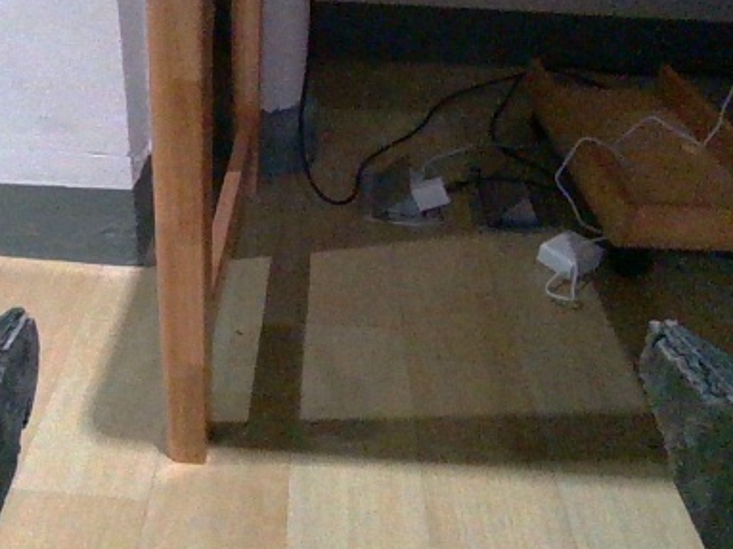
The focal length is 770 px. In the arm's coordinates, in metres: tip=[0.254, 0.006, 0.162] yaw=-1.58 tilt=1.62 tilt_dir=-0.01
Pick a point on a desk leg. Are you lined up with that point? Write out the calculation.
Desk leg: at (171, 96)
Going straight down, the gripper lands: below the image
Gap right in the image ≈ -0.067 m
Gap up in the image ≈ 0.373 m
Image right, in the arm's axes = (cos(yaw), sin(yaw)) = (cos(-1.58), sin(-1.58)) = (-0.009, -1.000)
Image up, in the arm's axes = (-sin(yaw), cos(yaw)) = (1.000, -0.009)
Move = gap right * image right + gap up * image up = -0.067 * (-0.009, -1.000) + 0.373 * (1.000, -0.009) = (0.374, 0.064) m
Goal = tip + move = (0.254, 0.006) + (0.374, 0.064) = (0.628, 0.070) m
Distance to move = sqrt(0.374^2 + 0.064^2) = 0.379 m
Lined up (within 0.02 m)? 0.379 >= 0.02, so no
